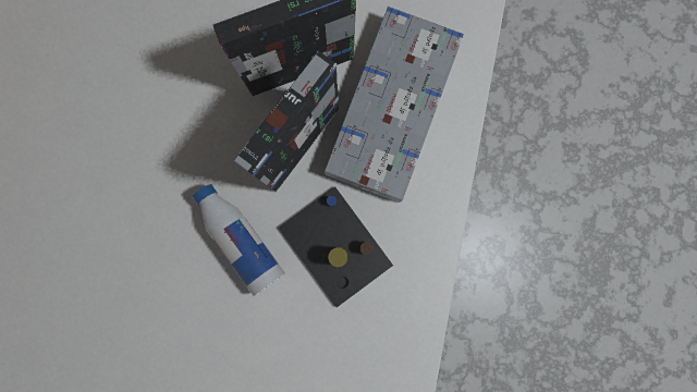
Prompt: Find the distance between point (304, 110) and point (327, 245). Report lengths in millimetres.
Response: 216

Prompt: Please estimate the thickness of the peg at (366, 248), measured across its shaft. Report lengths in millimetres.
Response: 17

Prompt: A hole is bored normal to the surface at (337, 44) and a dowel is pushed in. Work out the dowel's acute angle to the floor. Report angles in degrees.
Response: 0

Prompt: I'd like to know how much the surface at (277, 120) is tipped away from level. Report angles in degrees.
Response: 0

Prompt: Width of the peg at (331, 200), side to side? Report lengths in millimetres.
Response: 13

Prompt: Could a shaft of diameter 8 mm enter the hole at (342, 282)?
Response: yes

